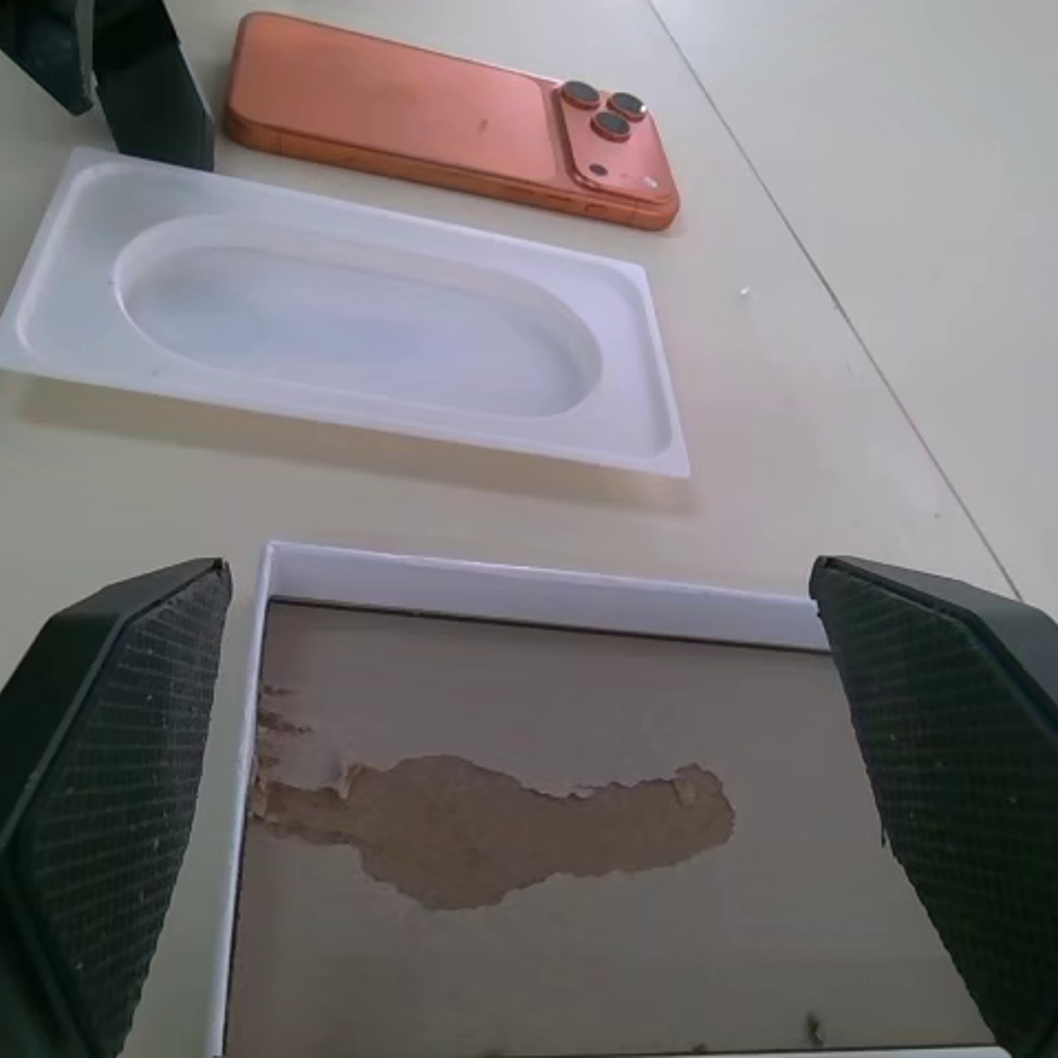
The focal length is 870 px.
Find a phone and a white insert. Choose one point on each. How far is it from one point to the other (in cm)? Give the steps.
Phone: at (318, 93), depth ~ 30.4 cm
White insert: at (173, 281), depth ~ 24.4 cm
Gap in the image plane ~ 8.9 cm
Depth gap = 30.4 - 24.4 = 6.0 cm
Straight-line distance = sqrt(gap in the image plane**2 + depth gap**2) = sqrt(8.9**2 + 6.0**2) = 10.7 cm
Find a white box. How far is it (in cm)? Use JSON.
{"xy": [770, 946], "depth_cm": 17.4}
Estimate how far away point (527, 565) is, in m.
0.217
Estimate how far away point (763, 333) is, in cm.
30.7
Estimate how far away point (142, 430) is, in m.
0.211
